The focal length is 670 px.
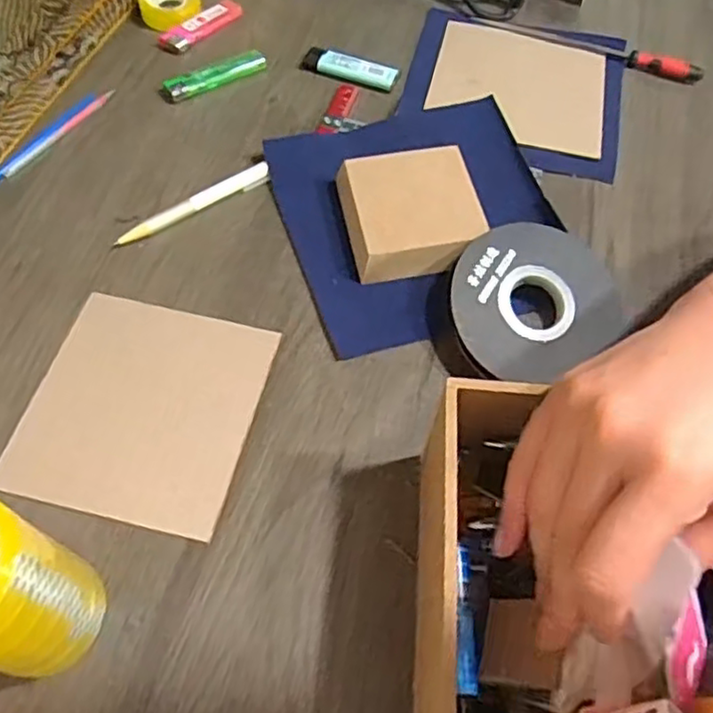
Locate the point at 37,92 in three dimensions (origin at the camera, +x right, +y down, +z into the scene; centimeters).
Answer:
(-24.2, -20.2, 49.4)

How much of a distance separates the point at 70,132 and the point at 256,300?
0.688ft

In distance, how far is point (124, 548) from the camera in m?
0.359

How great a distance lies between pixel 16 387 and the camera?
15.51 inches

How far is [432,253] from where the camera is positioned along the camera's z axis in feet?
1.395

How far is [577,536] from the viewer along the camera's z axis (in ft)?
0.811

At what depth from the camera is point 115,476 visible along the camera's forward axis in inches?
14.72

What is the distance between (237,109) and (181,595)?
1.142 ft

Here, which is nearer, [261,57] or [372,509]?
[372,509]

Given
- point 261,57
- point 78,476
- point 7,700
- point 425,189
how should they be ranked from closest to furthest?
1. point 7,700
2. point 78,476
3. point 425,189
4. point 261,57

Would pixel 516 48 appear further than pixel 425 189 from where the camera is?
Yes

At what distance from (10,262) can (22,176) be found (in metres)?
0.080

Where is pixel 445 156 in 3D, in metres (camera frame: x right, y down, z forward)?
(0.062, -0.141, 0.454)

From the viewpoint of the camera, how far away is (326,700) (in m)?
0.331

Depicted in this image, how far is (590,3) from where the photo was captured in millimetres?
581

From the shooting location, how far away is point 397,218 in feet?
1.398

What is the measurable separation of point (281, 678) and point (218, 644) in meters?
0.034

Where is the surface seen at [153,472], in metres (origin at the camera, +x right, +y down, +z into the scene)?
(-0.109, 0.060, 0.376)

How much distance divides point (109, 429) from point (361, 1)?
43.3 cm

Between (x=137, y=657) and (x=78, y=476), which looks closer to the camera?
(x=137, y=657)

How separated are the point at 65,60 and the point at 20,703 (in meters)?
0.445

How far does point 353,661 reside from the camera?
339 mm

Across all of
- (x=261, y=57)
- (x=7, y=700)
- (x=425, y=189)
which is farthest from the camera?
(x=261, y=57)
